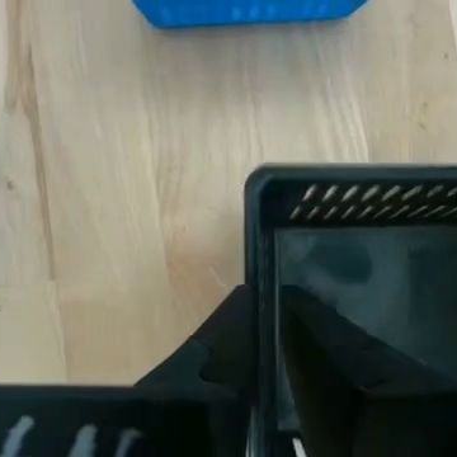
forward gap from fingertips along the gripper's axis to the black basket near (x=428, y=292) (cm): 5
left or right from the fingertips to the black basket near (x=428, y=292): right
